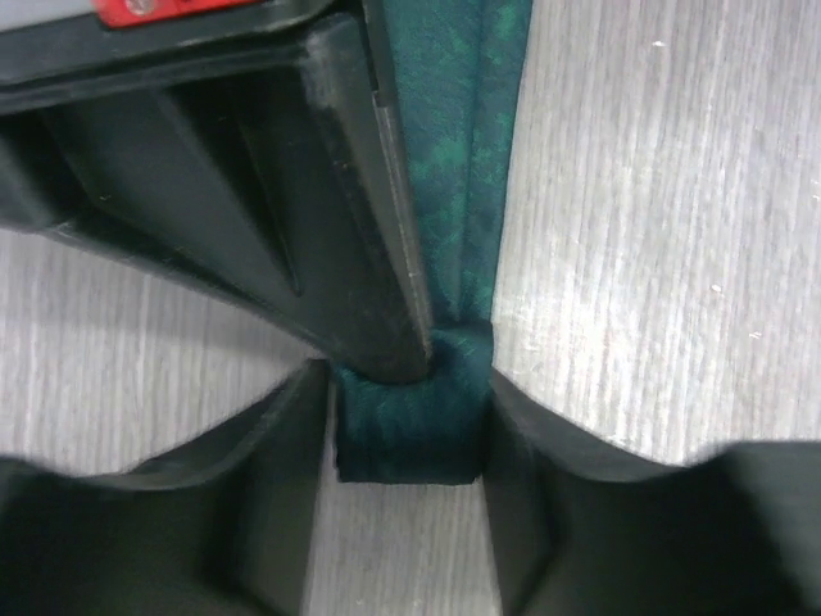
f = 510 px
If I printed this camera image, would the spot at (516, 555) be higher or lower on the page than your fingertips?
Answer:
Lower.
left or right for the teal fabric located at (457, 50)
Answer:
Right.
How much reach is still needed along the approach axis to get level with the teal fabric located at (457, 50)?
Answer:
Approx. 6.7 cm.
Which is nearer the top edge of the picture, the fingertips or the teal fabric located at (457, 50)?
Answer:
The teal fabric located at (457, 50).
